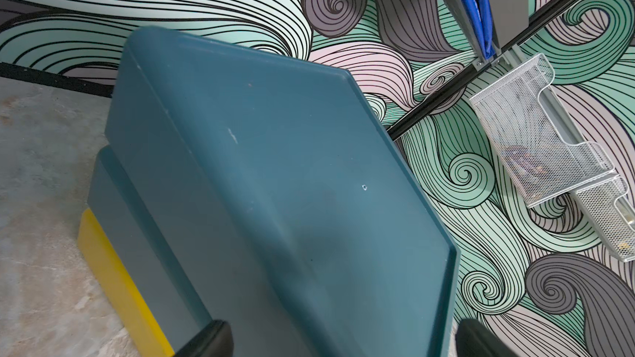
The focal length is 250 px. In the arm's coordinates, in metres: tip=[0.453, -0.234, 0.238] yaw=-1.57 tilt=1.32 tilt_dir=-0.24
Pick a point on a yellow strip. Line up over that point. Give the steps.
Yellow strip: pixel (109, 270)
Spot straight below the gripper: (326, 335)
Error right in the picture ≈ -0.086 m
Error up in the picture ≈ 0.063 m
Picture right, in the arm's axes = (cos(yaw), sin(yaw)) = (cos(-1.57), sin(-1.57)) = (0.001, -1.000)
Picture up, in the arm's axes = (-sin(yaw), cos(yaw)) = (1.000, 0.001)
Move = error right × picture right + error up × picture up = -0.086 × (0.001, -1.000) + 0.063 × (1.000, 0.001) = (0.063, 0.086) m
New position = tip + move = (0.453, -0.234) + (0.063, 0.086) = (0.516, -0.148) m
Distance to move = √(0.063² + 0.086²) = 0.107 m
Lined up already (within 0.02 m)? 0.107 ≥ 0.02, so no
